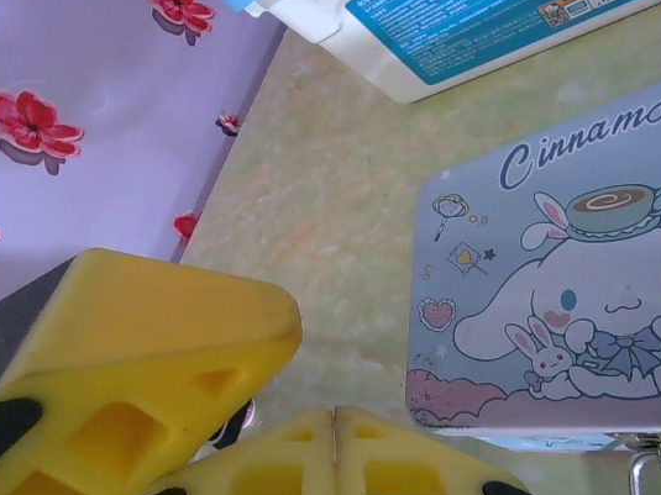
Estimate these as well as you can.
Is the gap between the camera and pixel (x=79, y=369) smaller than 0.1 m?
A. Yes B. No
A
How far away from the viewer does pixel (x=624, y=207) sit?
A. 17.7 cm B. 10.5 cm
A
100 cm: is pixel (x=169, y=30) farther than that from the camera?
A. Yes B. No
B
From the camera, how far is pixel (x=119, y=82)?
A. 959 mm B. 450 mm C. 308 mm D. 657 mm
D
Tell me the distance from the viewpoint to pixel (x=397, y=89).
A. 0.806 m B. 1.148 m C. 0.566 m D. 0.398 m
D
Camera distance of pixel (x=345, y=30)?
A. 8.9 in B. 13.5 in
B
